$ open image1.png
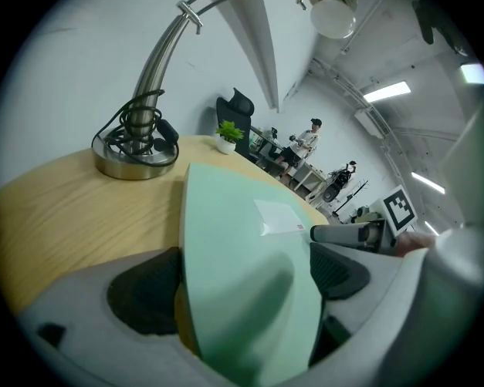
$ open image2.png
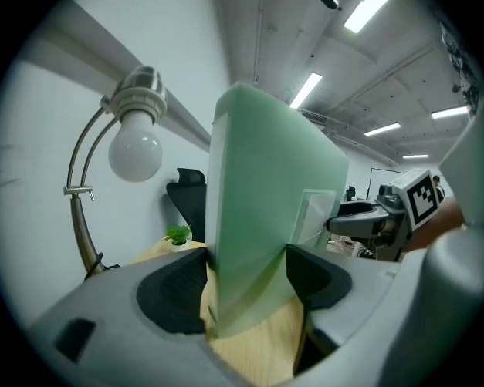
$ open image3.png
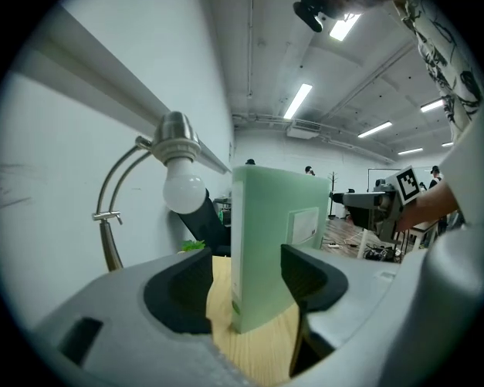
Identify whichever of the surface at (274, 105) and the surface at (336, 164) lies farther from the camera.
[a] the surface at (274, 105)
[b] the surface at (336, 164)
b
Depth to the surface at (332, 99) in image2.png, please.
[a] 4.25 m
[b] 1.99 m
b
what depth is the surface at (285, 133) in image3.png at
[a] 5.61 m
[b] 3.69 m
b
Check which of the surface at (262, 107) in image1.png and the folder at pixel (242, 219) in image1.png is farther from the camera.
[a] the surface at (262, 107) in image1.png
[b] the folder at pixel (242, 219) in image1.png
a
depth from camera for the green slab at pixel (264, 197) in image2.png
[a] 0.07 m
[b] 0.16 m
a
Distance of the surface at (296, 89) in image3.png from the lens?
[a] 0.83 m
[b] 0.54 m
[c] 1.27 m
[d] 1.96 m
d
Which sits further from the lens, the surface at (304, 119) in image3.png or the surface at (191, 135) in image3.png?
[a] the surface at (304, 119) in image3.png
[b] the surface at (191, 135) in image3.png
a
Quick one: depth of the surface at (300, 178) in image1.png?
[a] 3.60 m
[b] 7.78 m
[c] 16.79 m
a
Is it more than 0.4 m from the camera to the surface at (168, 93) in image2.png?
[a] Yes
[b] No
a
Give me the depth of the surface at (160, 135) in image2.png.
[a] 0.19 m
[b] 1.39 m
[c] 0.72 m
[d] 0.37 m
c
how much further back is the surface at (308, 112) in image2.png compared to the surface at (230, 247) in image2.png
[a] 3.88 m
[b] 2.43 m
b
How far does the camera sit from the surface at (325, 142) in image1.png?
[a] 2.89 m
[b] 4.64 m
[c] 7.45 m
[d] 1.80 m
a
